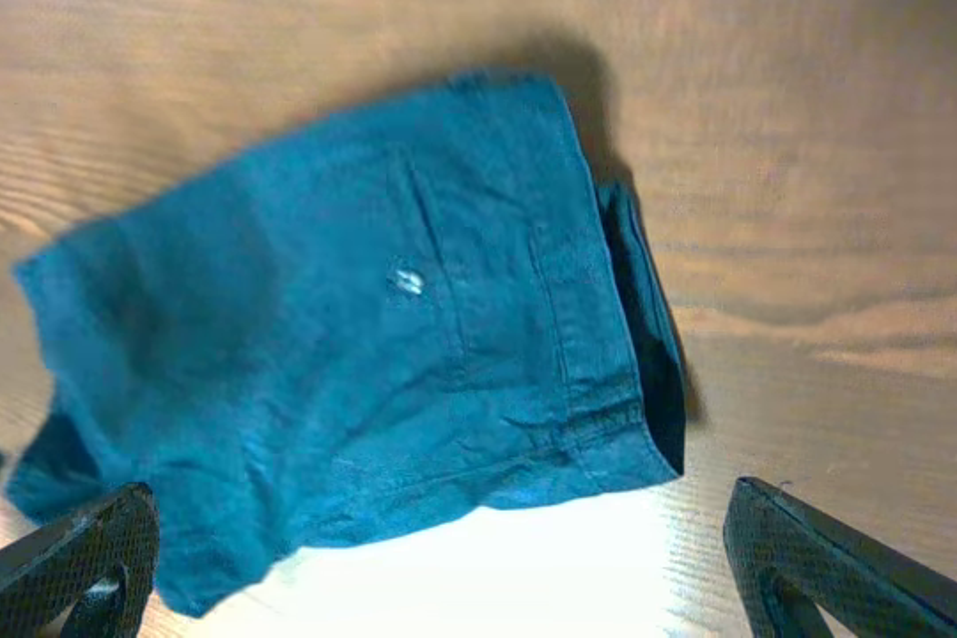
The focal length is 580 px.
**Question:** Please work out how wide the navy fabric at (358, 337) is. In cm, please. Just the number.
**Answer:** 26.8

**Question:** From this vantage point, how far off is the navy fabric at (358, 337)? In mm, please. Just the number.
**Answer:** 364

